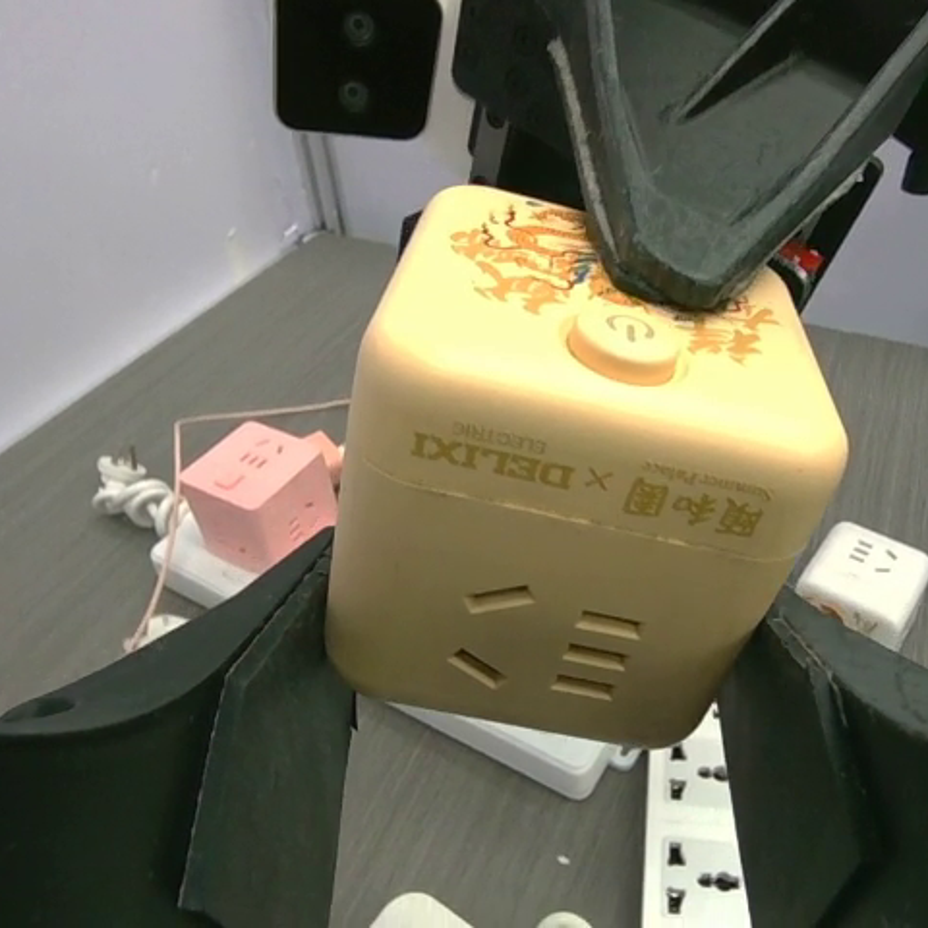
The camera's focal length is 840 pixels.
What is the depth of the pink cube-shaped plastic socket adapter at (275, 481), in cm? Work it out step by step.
Actual size ≈ 8.4 cm
Edges: (202, 534), (320, 450)
Apparent size = √((320 - 202)² + (534 - 450)²) = 145 px
Depth = focal length · actual size / apparent size = 840 · 8.4 / 145 = 48.7 cm
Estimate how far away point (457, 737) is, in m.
0.429
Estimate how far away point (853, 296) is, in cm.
76.7
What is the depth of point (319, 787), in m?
0.112
